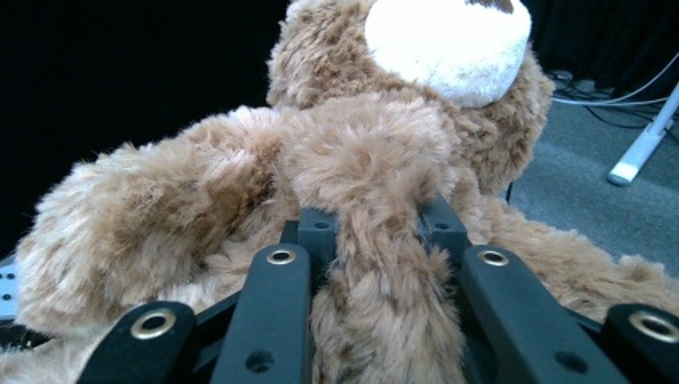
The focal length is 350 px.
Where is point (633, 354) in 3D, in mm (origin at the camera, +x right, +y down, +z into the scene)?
(45, 25, 53)

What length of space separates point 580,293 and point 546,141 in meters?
1.59

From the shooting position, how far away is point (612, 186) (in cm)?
123.3

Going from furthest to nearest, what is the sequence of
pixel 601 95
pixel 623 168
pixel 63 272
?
1. pixel 601 95
2. pixel 623 168
3. pixel 63 272

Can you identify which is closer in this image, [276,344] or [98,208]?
[276,344]

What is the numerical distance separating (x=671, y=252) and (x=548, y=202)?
1.136ft

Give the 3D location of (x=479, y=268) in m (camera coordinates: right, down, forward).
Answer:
(0.029, 0.016, 0.072)

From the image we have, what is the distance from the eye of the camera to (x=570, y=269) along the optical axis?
0.10 meters

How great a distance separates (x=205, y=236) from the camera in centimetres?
10.6

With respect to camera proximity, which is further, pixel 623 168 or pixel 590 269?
pixel 623 168

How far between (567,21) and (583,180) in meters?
0.85

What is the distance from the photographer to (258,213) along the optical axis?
0.12 m

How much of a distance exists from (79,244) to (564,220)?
1.35 metres

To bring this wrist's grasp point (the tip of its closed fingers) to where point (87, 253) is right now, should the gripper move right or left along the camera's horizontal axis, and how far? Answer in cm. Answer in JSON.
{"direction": "left", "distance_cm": 7.0}

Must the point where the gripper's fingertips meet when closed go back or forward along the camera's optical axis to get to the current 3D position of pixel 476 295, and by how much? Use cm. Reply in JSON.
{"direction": "back", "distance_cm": 4.5}

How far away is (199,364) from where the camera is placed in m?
0.06

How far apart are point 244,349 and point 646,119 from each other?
6.460 ft

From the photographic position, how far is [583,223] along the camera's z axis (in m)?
1.14

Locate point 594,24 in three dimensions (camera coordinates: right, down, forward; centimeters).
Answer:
(114.0, -74.5, 153.9)

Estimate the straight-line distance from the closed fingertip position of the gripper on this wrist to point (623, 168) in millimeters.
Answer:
1519

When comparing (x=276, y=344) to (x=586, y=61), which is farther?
(x=586, y=61)

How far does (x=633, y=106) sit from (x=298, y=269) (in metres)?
1.99

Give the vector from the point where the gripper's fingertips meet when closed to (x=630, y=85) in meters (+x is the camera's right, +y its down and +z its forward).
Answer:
(1.287, -0.480, 1.425)

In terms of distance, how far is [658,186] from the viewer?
3.968ft

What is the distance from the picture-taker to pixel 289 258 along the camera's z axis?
0.08 meters

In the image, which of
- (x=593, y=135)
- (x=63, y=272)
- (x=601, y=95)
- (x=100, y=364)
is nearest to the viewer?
(x=100, y=364)

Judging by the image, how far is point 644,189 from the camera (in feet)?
3.96
